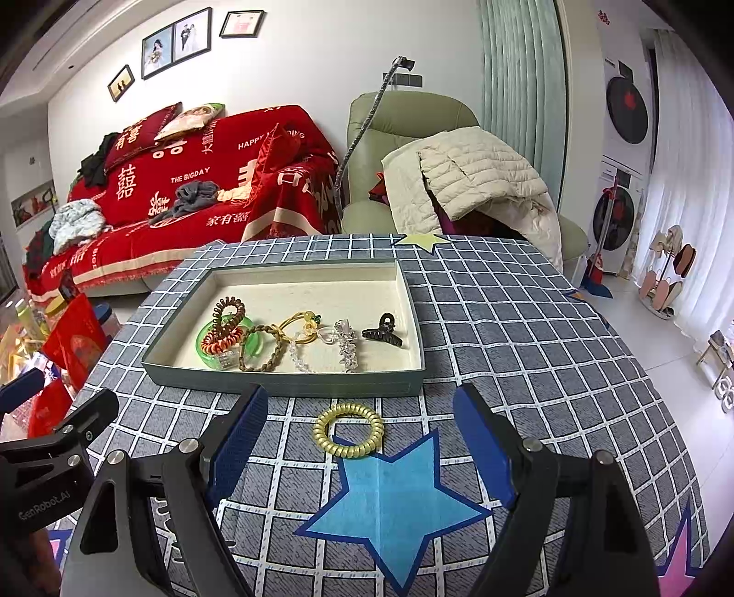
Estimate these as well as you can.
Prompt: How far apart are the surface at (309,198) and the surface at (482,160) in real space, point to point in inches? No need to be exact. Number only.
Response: 24

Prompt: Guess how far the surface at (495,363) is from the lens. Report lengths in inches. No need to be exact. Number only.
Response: 11

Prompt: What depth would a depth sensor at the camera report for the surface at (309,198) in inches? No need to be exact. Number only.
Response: 38

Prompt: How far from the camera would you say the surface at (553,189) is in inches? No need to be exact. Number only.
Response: 41

